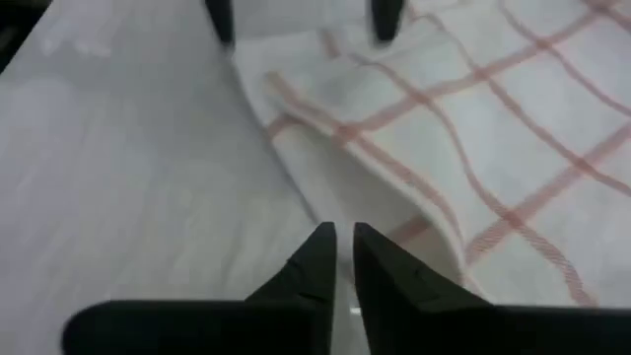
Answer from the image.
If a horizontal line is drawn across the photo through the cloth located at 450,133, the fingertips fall below it.
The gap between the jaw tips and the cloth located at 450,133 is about 7.7 cm.
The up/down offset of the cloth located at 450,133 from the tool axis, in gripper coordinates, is 2.3 cm up.
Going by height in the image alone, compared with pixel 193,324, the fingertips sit higher.
